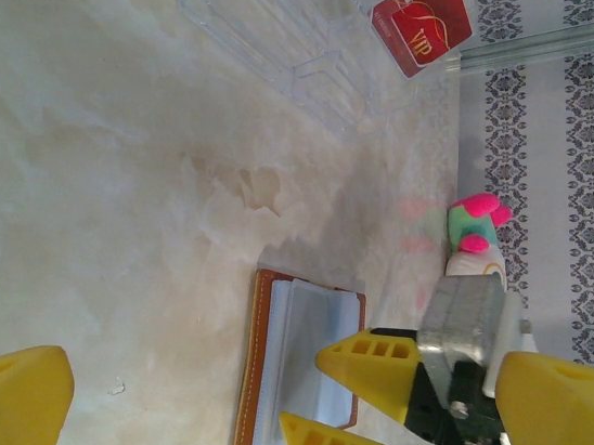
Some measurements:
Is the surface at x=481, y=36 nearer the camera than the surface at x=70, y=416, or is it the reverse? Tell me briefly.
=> Closer: the surface at x=70, y=416
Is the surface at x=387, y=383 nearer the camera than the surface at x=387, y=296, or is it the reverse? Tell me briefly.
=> Closer: the surface at x=387, y=383
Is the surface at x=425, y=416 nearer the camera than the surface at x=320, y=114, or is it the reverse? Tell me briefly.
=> Closer: the surface at x=425, y=416
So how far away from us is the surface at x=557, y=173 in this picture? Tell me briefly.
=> Somewhere near 76.1 centimeters.
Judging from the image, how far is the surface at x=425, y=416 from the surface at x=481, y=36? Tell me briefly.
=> Looks like 79.0 centimeters.
